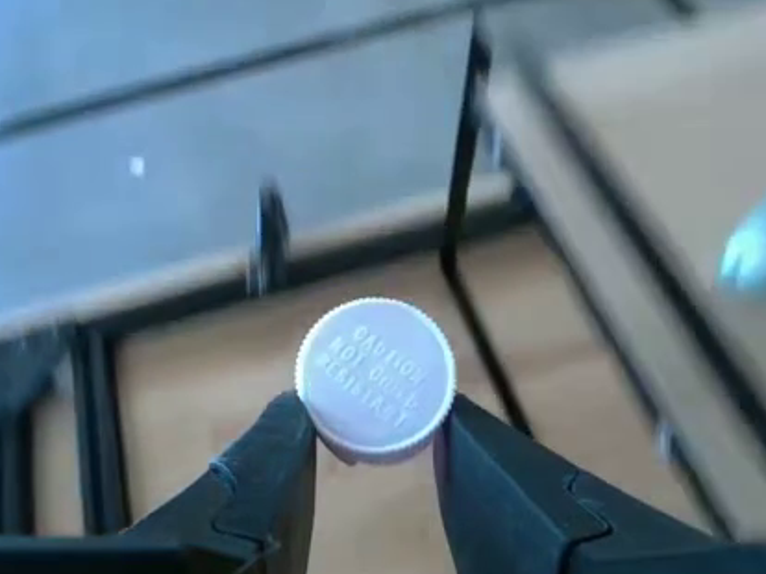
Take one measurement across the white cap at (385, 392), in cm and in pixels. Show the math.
True size ≈ 2.8 cm
Edge pixels: (337, 306), (419, 451)
Size in the image = √((419 - 337)² + (451 - 306)²) = 167 px
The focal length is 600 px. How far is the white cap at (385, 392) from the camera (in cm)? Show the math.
Distance = focal length × true size / size in the image = 600 × 2.8 / 167 = 10.1 cm
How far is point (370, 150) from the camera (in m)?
1.581
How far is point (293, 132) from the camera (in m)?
1.652
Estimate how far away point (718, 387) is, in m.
0.188
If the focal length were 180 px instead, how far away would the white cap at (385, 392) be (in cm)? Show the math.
Distance = focal length × true size / size in the image = 180 × 2.8 / 167 = 3.0 cm
